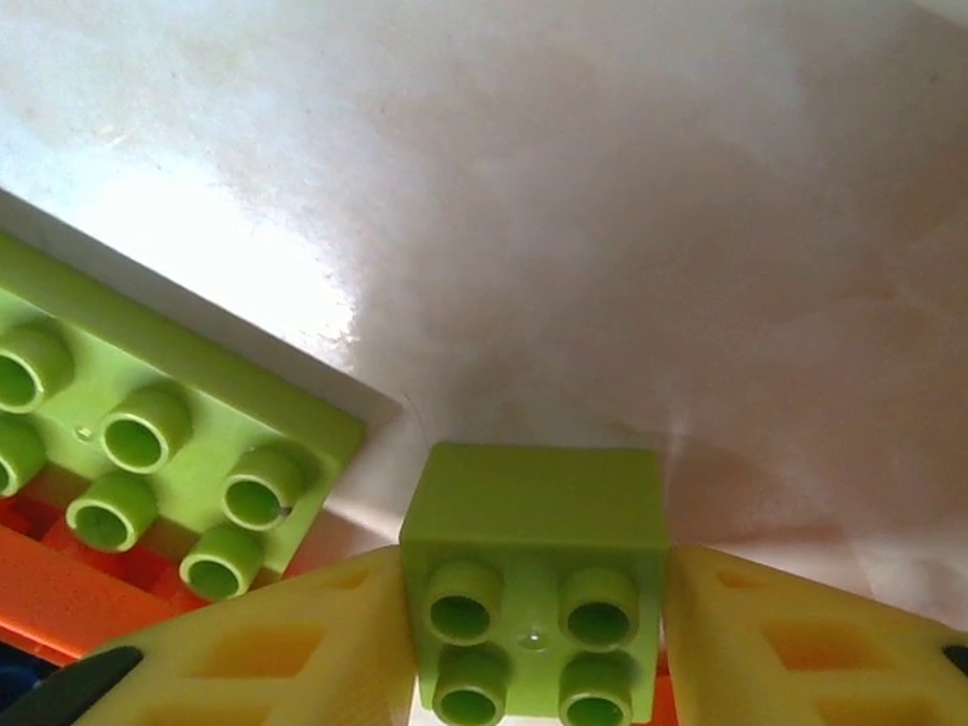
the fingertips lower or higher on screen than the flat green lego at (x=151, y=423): lower
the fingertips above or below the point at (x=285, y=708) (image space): above
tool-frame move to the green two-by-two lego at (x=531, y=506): left 0.2 centimetres; up 1.6 centimetres; back 0.4 centimetres
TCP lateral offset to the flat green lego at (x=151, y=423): left 4.8 centimetres
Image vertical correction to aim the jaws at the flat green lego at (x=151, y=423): up
